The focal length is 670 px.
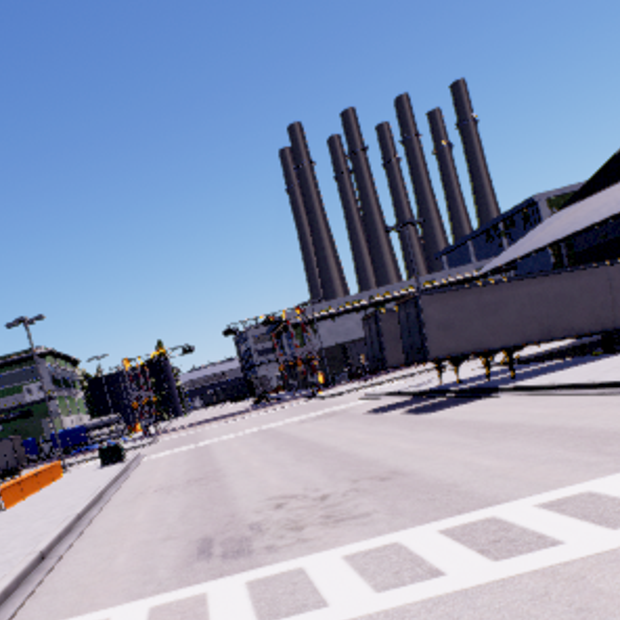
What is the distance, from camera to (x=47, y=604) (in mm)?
9910

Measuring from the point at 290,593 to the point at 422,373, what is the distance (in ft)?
169

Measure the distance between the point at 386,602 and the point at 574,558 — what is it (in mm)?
2042

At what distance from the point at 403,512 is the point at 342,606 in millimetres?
4008

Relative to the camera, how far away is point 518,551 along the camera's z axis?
7878 mm

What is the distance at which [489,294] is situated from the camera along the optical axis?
28.7m

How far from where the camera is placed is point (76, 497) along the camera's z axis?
76.7 feet

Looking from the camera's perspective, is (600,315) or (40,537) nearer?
(40,537)

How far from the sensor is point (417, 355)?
1129 inches

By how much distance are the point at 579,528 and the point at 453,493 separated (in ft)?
11.3

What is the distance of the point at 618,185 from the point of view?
39.0 m

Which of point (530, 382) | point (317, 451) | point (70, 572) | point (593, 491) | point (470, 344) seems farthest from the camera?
point (470, 344)

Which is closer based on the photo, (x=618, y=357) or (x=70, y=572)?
(x=70, y=572)

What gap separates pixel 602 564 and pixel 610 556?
0.24m

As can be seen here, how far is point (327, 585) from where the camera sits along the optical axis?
26.3 feet

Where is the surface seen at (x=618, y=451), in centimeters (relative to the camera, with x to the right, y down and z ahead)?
(516, 251, 1208)

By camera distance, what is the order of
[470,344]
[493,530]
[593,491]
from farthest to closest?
[470,344]
[593,491]
[493,530]

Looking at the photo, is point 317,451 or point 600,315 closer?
point 317,451

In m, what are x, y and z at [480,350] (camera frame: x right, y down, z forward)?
(6.63, 1.89, 28.34)

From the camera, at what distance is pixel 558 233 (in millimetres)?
37420

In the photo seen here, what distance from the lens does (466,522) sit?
9.60 meters

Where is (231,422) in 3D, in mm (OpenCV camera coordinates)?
(-7106, 10175, 58922)

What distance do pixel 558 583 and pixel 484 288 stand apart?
74.5 ft
